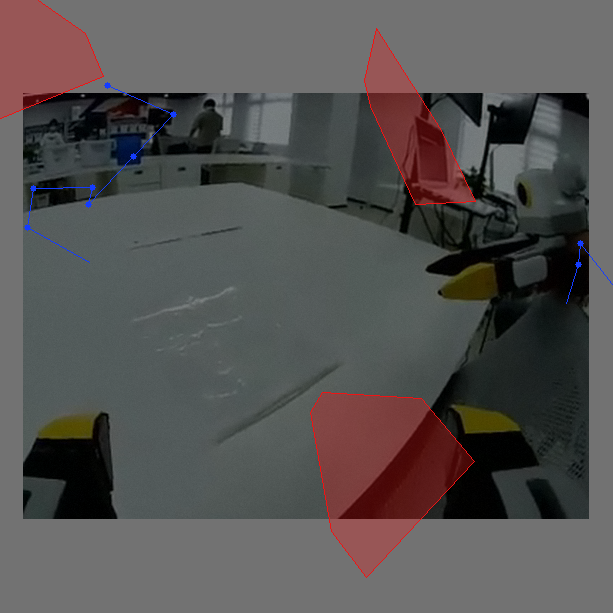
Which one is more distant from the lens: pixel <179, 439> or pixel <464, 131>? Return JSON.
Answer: {"estimate": "pixel <464, 131>"}
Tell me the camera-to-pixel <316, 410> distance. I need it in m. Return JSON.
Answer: {"estimate_m": 0.282}
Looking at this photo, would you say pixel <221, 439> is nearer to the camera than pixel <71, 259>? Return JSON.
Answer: {"estimate": true}
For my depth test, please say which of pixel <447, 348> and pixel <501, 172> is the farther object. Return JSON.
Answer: {"estimate": "pixel <501, 172>"}
